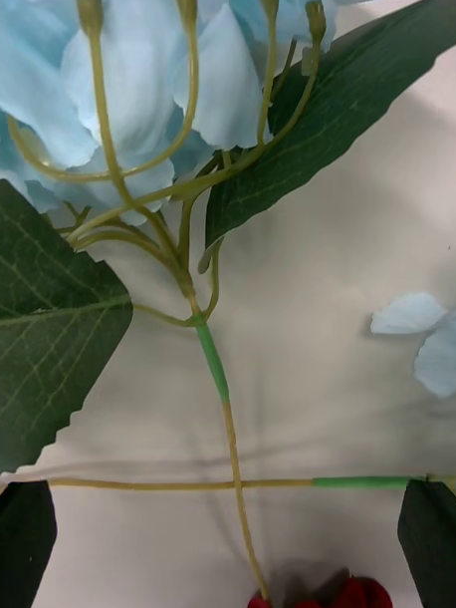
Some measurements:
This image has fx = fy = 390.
Operator: Could you estimate how far point (x=90, y=70) is from the camera, in millimetres?
Robot: 64 mm
Operator: Depth reading at point (x=260, y=487), in millimetres?
Robot: 171 mm
Operator: camera to point (x=300, y=301) distance pls
Use millimetres.
Robot: 150 mm
Operator: Taking point (x=46, y=245) as the reference, how far behind it is point (x=171, y=203) in depth, in millimetres?
Robot: 47 mm
